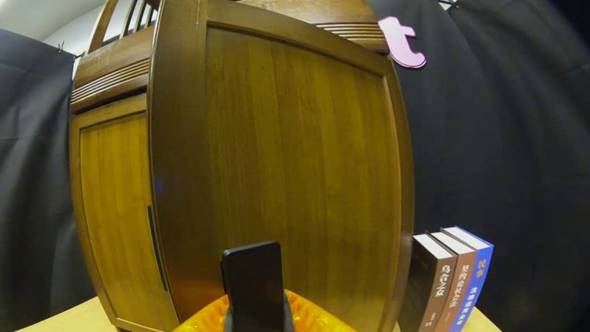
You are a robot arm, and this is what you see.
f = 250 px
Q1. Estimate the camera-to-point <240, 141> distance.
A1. Point <240, 141> sits about 0.169 metres away.

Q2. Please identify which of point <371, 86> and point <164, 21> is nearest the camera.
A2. Closer: point <164, 21>

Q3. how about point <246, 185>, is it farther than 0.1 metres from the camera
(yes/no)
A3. yes

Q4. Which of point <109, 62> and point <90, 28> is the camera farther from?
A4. My answer is point <90, 28>.

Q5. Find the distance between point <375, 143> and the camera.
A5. Roughly 0.266 metres.

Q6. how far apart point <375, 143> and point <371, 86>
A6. Roughly 0.078 metres in a straight line.

